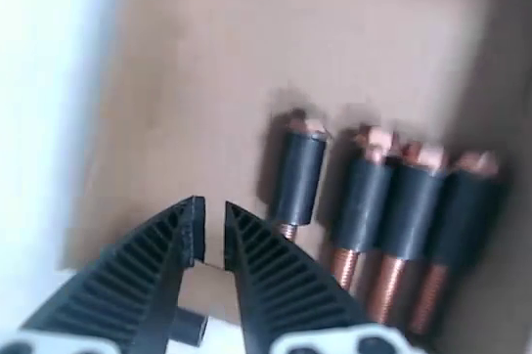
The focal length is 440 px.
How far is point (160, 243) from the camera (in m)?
0.12
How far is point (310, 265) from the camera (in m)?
0.10
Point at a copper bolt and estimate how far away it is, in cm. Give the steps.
Pixel: (436, 277)
Edge pixels: (415, 334), (441, 265)
Span in the image = √((441 − 415)² + (334 − 265)²) = 74 px
Physical span ≈ 3.0 cm
Depth = focal length × physical span ÷ span in the image = 440 × 3.0 ÷ 74 = 17.8 cm
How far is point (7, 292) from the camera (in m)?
0.20
